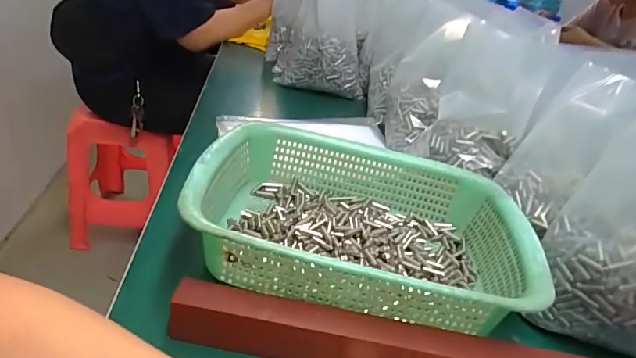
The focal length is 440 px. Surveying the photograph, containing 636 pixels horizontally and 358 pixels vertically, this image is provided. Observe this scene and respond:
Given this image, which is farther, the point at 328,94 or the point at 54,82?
the point at 54,82

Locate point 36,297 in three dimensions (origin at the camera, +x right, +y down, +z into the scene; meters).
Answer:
(-0.176, 0.074, 0.269)

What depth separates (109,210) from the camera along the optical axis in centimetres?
141.9

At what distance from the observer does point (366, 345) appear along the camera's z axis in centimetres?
30.8

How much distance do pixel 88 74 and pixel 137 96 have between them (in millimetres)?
213

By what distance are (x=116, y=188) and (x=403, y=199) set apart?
61.49 inches

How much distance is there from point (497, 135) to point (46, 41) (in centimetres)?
119.6

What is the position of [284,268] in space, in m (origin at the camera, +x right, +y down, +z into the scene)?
(-0.025, 0.067, 0.328)

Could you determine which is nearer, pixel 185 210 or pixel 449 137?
pixel 185 210

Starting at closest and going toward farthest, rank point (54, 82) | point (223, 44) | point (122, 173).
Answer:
point (223, 44)
point (54, 82)
point (122, 173)

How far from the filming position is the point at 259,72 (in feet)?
3.233

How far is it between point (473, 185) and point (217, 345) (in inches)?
12.30

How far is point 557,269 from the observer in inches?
14.71

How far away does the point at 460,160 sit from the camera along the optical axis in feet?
1.735

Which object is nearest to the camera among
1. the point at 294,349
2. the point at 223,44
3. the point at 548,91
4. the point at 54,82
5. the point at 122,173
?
the point at 294,349

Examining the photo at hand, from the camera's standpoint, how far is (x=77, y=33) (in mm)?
1143

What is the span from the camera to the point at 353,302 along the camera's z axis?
337 mm

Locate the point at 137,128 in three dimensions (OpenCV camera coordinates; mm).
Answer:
(-512, -143, 1242)

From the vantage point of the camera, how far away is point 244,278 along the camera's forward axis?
34.2cm

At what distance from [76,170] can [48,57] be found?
34.1 cm

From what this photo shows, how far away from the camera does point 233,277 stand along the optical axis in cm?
34.4

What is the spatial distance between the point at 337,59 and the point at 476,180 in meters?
0.432

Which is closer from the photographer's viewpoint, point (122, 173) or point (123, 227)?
point (123, 227)
